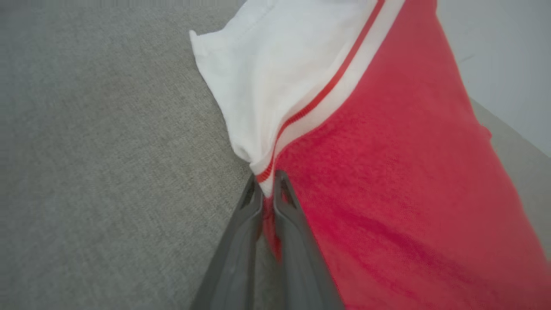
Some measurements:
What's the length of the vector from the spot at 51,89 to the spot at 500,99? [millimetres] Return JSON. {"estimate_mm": 368}
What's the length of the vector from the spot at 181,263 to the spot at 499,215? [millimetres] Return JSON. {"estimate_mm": 181}
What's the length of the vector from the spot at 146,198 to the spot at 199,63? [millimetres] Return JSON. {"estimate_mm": 98}
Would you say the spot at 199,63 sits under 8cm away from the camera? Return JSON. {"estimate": false}
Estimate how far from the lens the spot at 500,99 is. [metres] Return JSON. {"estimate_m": 0.19}
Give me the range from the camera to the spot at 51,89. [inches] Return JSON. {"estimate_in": 5}
